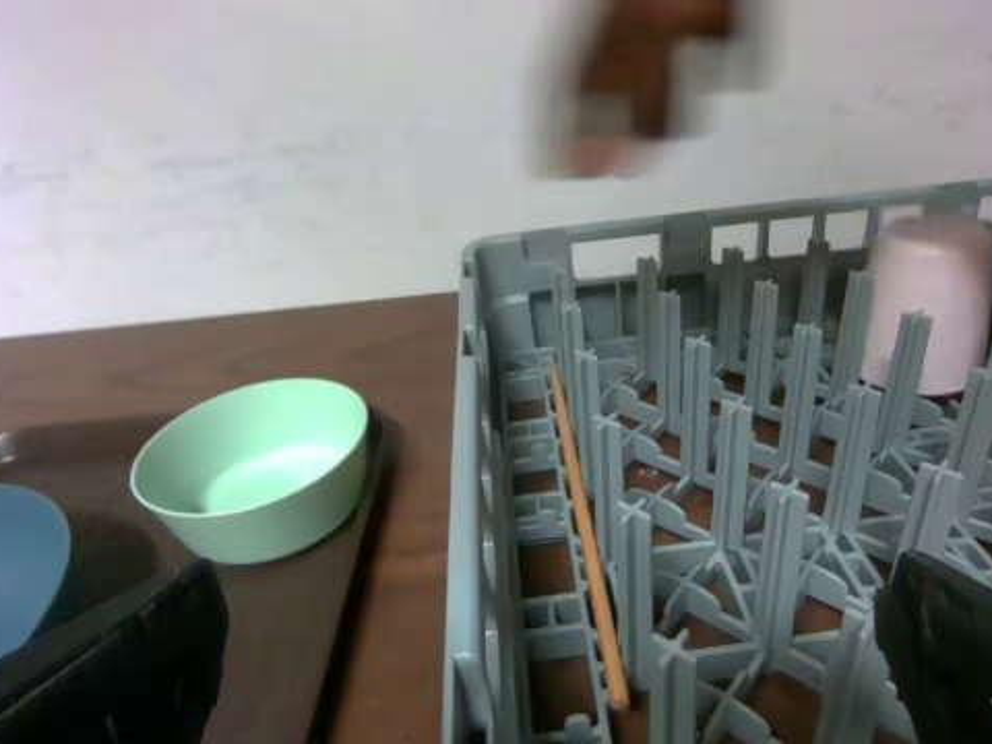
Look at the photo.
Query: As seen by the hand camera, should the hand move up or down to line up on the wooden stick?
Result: down
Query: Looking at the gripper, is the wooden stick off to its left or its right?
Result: right
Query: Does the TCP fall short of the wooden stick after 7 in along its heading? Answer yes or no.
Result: No.
